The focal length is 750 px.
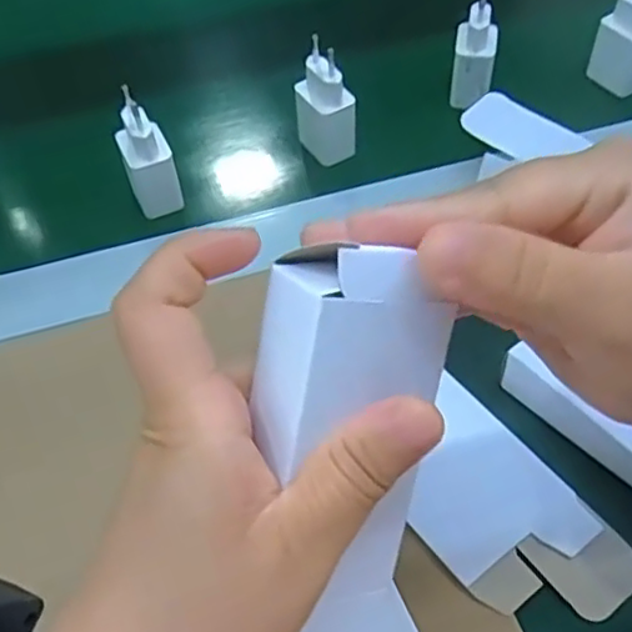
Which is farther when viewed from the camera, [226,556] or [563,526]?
[563,526]

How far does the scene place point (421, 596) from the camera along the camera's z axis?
1.079 ft

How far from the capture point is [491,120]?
1.567ft

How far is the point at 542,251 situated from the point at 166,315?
0.091 m

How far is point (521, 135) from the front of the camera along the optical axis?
18.43 inches

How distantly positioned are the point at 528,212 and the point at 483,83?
37.9cm

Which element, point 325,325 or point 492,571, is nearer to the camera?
point 325,325

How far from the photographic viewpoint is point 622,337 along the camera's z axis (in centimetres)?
17.6

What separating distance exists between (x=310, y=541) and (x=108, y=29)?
1768 mm

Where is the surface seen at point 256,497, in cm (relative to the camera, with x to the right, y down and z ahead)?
(-1.4, 4.3, 17.5)

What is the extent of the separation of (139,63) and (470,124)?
1508 mm

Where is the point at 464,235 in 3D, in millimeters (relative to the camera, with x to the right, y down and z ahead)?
(34, -19, 174)

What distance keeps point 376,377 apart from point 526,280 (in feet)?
0.144

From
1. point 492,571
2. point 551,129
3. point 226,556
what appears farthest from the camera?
point 551,129

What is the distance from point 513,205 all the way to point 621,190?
0.093 ft

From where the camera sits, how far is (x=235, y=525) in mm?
169

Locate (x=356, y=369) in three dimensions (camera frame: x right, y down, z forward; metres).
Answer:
(0.010, 0.013, 0.185)

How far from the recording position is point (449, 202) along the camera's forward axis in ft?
0.601

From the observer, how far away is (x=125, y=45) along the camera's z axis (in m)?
1.783

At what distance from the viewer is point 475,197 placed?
185 mm

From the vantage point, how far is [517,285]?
0.173 meters

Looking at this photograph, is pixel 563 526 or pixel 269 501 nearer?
pixel 269 501

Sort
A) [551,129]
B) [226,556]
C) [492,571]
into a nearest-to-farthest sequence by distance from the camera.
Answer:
1. [226,556]
2. [492,571]
3. [551,129]
